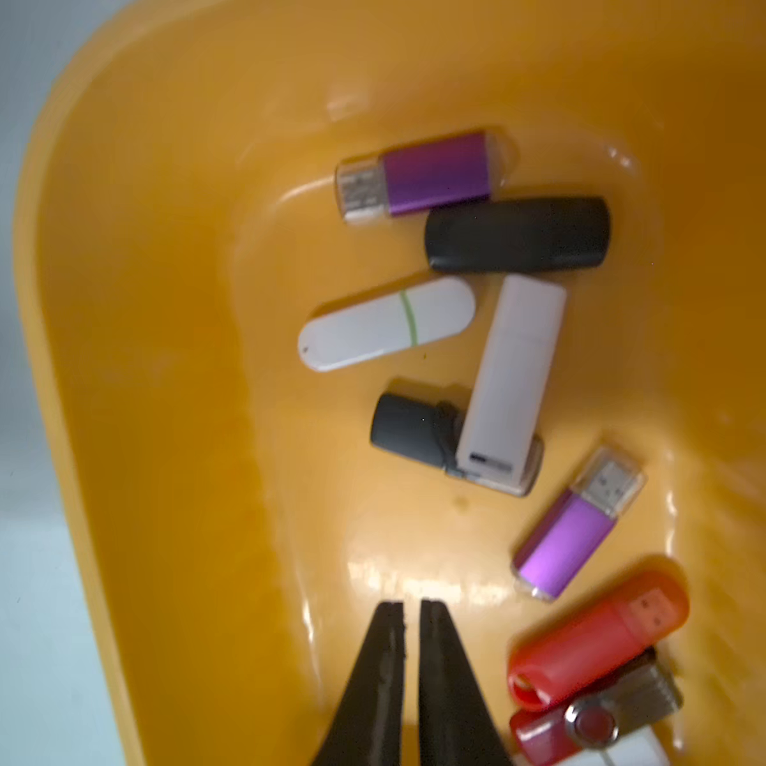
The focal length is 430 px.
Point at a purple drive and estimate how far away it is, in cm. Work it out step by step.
Position in the image: (562, 544)
Opposite edges: (524, 590), (629, 458)
Span in the image = sqrt((629 - 524)^2 + (590 - 458)^2) = 169 px
Real span: about 5.3 cm
Depth = focal length * real span / span in the image = 430 * 5.3 / 169 = 13.5 cm
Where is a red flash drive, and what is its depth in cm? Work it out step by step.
Position in the image: (638, 613)
Opposite edges: (511, 695), (680, 587)
Span in the image = sqrt((680 - 511)^2 + (695 - 587)^2) = 201 px
Real span: about 6.7 cm
Depth = focal length * real span / span in the image = 430 * 6.7 / 201 = 14.3 cm
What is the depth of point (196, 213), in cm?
12.5
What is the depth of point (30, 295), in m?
0.091
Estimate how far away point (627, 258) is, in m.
0.128
